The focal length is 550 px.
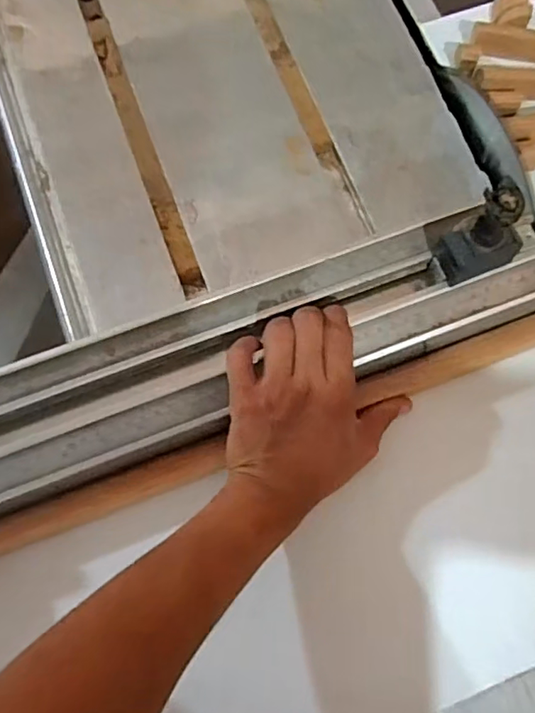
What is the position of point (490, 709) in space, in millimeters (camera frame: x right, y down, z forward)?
(152, 239, 355)

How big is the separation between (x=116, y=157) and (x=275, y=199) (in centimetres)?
14.6

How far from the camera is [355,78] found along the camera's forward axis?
521mm

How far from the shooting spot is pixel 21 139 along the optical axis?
54.0 centimetres

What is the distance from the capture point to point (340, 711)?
1.183 feet

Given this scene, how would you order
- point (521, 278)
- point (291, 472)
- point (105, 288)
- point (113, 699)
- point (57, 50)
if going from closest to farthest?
point (113, 699), point (291, 472), point (521, 278), point (105, 288), point (57, 50)

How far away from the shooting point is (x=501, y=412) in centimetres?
40.8

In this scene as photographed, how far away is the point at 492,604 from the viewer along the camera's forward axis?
372 millimetres

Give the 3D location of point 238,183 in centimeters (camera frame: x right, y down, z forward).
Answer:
(-2.4, -14.8, 48.7)

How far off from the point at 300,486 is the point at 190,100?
0.356 metres

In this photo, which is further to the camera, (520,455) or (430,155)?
(430,155)

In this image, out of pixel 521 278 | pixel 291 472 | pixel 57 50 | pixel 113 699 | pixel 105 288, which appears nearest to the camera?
pixel 113 699

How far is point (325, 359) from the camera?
0.350 m

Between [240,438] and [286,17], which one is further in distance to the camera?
[286,17]

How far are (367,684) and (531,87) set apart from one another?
506mm

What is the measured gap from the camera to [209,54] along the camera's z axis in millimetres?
518

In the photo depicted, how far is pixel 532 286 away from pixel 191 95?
0.336 metres

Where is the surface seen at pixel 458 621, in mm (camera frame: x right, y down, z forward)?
(134, 185, 370)

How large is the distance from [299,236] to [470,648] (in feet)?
1.109

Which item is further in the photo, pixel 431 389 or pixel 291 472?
pixel 431 389

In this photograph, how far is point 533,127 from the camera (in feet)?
1.553

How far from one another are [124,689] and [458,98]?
0.521 m

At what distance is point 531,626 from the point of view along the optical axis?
0.367 metres
